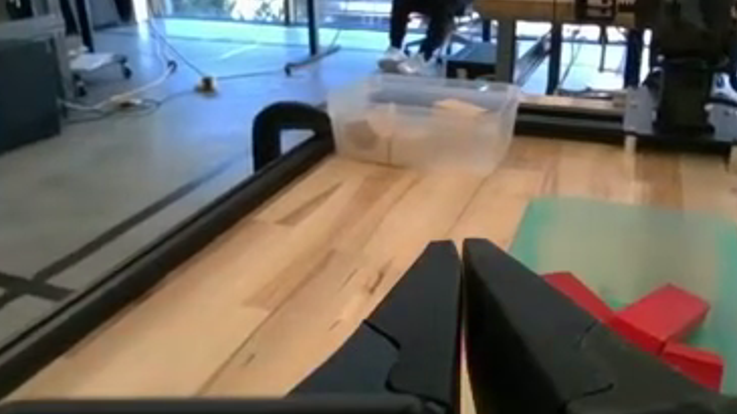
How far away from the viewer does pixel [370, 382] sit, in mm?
Approx. 63 millimeters.
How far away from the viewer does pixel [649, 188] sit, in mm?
Approx. 608 millimeters.
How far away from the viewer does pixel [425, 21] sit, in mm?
Approx. 4300 millimeters.
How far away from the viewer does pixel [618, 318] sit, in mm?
Approx. 363 millimeters.
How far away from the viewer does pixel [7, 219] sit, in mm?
Approx. 2654 millimeters.
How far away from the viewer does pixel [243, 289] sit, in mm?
Approx. 467 millimeters.
